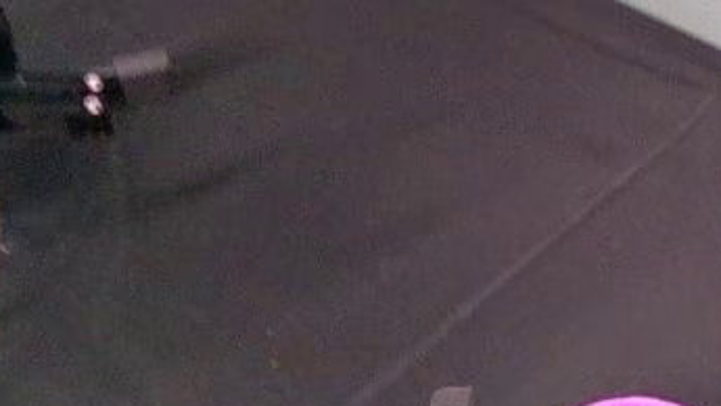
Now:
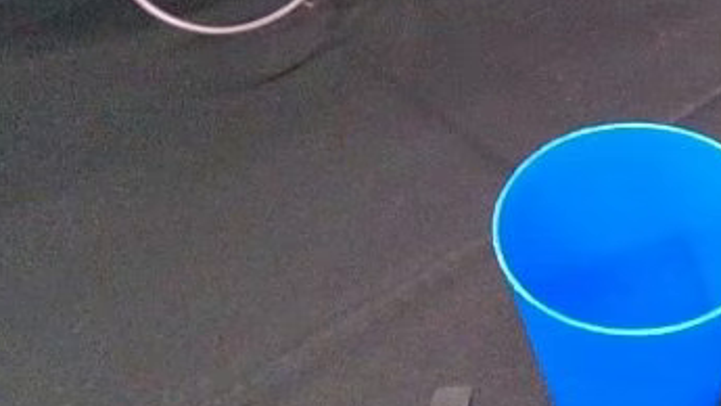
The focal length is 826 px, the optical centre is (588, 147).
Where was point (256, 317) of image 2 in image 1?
out of view
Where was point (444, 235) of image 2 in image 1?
out of view
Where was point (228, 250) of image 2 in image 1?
out of view
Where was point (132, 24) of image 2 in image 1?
out of view
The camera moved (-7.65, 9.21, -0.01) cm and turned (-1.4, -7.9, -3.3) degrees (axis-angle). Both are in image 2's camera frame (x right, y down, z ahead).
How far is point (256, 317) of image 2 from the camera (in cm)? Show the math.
In image 1: out of view, so can't triangulate
Depth ≈ 26.9 cm
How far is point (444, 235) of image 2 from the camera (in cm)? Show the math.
In image 1: out of view, so can't triangulate
Depth ≈ 29.3 cm
